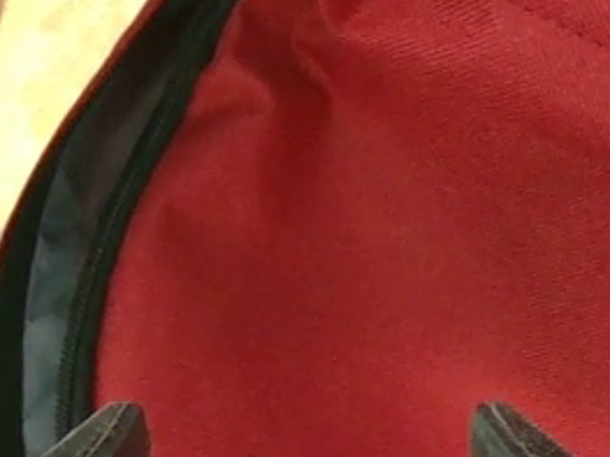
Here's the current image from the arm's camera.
Q: Report the depth value at the spot at pixel (270, 323).
A. 25 centimetres B. 37 centimetres
A: A. 25 centimetres
Q: how far away is the spot at pixel (61, 170) from the camera in this shot
A. 15 centimetres B. 23 centimetres C. 10 centimetres D. 7 centimetres
A: B. 23 centimetres
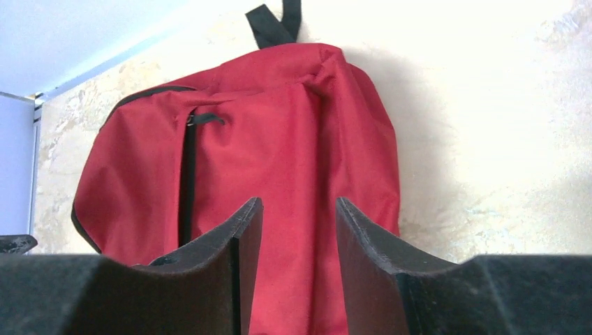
Q: Report the depth value at the spot at pixel (233, 35).
A. 102 centimetres B. 66 centimetres C. 27 centimetres D. 42 centimetres
A: D. 42 centimetres
Q: how far away is the spot at pixel (211, 192) from the camera in this shot
A. 137 centimetres B. 51 centimetres C. 84 centimetres D. 31 centimetres
A: D. 31 centimetres
